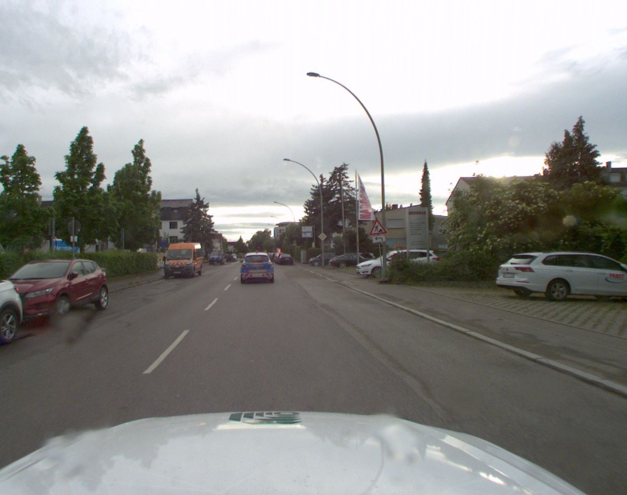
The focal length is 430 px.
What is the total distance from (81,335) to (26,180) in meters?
11.4

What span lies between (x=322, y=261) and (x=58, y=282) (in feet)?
130

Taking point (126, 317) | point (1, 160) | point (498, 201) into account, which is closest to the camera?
point (126, 317)

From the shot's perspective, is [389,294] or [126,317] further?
[389,294]

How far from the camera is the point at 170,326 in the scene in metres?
8.92

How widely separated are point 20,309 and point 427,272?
15635 millimetres

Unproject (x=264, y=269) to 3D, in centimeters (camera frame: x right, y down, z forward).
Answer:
(-250, 107, 2092)

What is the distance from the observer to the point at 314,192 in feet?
202

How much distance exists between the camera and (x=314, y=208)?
6101 centimetres

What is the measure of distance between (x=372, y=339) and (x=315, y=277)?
18065 millimetres

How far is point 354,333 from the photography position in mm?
7995

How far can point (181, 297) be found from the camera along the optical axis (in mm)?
15472

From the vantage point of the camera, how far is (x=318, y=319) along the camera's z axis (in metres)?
9.75

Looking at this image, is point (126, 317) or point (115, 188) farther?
point (115, 188)

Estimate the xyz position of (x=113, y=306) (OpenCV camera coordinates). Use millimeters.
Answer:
(-6249, 1831, 12703)

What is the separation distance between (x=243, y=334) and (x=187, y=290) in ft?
36.5

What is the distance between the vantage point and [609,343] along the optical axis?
7182mm

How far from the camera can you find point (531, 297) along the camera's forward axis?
14.0 m

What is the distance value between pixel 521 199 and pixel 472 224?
9.06 ft

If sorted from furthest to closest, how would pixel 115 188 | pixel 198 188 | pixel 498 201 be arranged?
1. pixel 198 188
2. pixel 115 188
3. pixel 498 201

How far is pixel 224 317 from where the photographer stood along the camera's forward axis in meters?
10.1

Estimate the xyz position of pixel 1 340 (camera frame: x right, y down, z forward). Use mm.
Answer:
(-5785, 1698, 7296)

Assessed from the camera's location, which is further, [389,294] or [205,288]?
[205,288]
